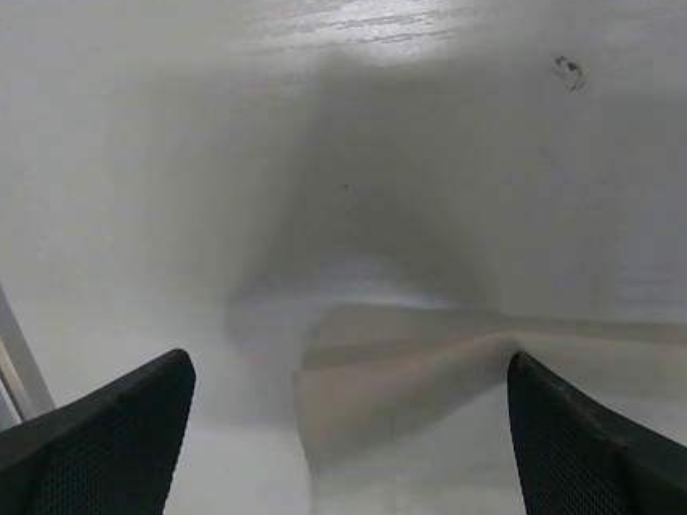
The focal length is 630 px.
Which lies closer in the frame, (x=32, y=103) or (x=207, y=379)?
(x=32, y=103)

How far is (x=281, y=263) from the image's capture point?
0.156 metres

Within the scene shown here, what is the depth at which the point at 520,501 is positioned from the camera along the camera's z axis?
167 millimetres

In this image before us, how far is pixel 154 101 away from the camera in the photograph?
0.147m

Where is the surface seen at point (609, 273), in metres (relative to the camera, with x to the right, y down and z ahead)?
(0.059, 0.004, 0.137)

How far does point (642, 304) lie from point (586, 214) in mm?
25

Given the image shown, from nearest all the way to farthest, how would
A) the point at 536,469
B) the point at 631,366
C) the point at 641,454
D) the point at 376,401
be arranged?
1. the point at 641,454
2. the point at 536,469
3. the point at 631,366
4. the point at 376,401

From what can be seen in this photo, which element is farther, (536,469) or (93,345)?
(93,345)

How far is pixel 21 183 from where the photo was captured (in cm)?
16.5

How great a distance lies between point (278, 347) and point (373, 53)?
7.8 centimetres

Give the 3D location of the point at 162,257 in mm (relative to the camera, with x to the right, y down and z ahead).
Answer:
(-46, 0, 164)

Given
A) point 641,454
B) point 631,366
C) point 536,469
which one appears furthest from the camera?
point 631,366

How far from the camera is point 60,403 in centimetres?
19.4

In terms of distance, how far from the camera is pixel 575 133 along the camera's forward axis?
127 millimetres

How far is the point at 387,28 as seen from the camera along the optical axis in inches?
5.07

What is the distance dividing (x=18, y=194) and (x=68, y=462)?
100 mm

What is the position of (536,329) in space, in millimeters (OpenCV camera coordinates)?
(46, 17, 147)

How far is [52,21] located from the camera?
14.6 cm

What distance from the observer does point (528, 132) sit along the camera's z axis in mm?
130

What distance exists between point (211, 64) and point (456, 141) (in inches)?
2.20

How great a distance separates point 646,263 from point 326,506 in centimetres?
11.4

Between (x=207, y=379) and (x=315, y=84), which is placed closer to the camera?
(x=315, y=84)

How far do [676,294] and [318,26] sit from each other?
0.096 m
